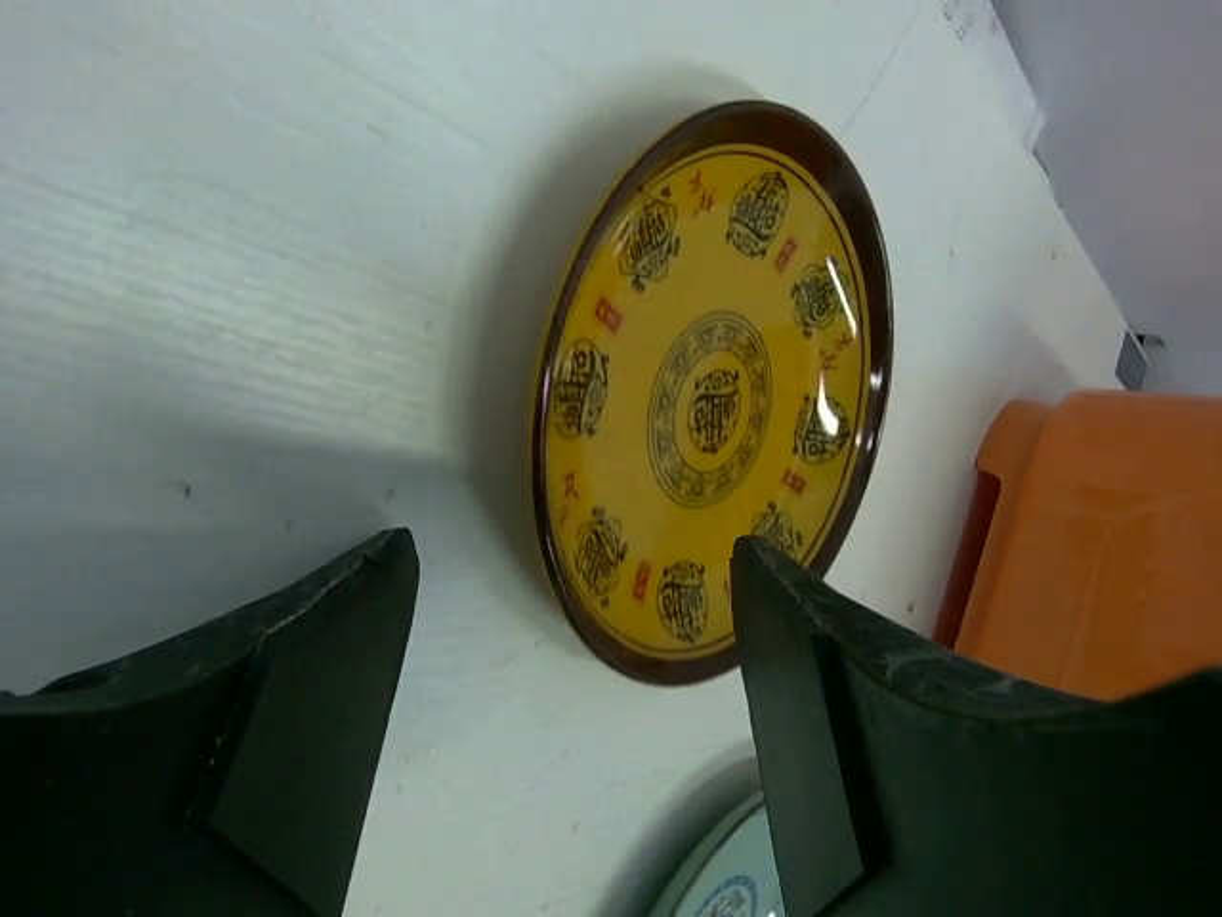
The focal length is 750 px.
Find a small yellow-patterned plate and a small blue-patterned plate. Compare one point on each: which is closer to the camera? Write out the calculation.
Small yellow-patterned plate: pixel (715, 381), depth ≈ 20.6 cm
Small blue-patterned plate: pixel (728, 877), depth ≈ 27.2 cm
Comparison: 20.6 < 27.2
Closer: small yellow-patterned plate
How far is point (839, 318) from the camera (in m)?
0.235
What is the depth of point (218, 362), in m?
0.121
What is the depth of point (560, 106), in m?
0.157
